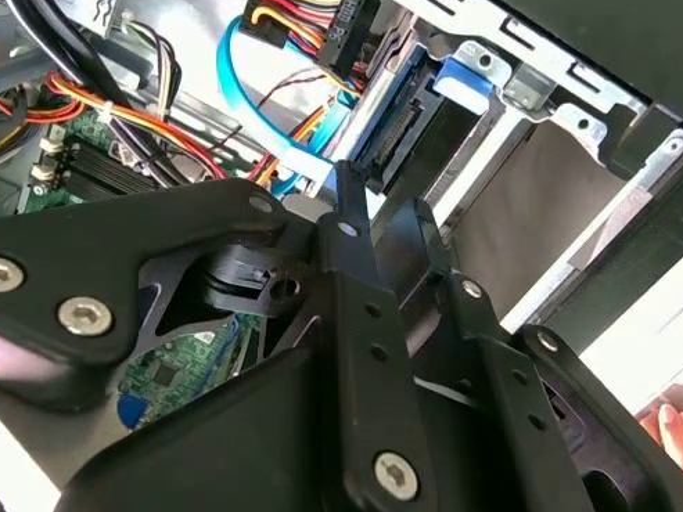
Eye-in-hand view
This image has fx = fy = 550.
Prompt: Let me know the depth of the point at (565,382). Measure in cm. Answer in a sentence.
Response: It's roughly 11.0 cm from the lens.

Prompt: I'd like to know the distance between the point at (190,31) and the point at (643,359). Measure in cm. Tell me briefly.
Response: Somewhere around 38.0 cm.

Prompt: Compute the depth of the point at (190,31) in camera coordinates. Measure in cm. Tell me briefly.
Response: About 31.0 cm.

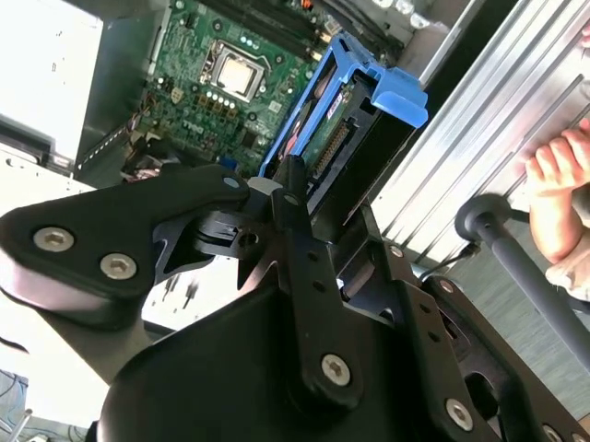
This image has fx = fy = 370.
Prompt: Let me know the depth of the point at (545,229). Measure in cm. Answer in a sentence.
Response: It's roughly 57.8 cm from the lens.

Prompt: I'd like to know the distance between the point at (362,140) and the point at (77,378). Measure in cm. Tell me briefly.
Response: Somewhere around 10.6 cm.

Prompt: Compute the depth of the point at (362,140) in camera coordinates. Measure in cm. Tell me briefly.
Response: About 12.9 cm.

